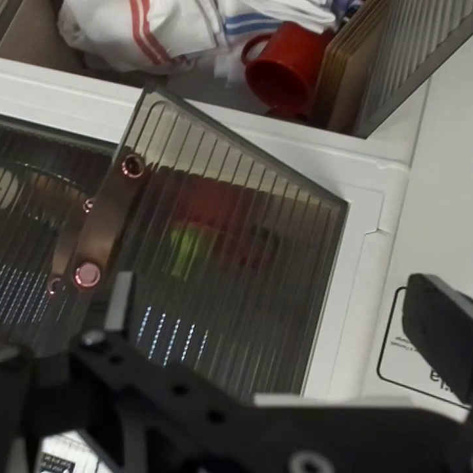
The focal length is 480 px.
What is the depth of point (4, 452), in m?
0.082
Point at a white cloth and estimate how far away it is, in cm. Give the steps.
Position in the image: (146, 35)
Edge pixels: (63, 36), (223, 36)
Size in the image = 223 - 63 = 160 px
Physical size: about 21.3 cm
Depth = focal length * physical size / size in the image = 480 * 21.3 / 160 = 63.9 cm
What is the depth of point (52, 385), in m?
0.109
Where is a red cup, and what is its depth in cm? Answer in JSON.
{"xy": [280, 74], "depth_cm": 58.2}
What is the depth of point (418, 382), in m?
0.589
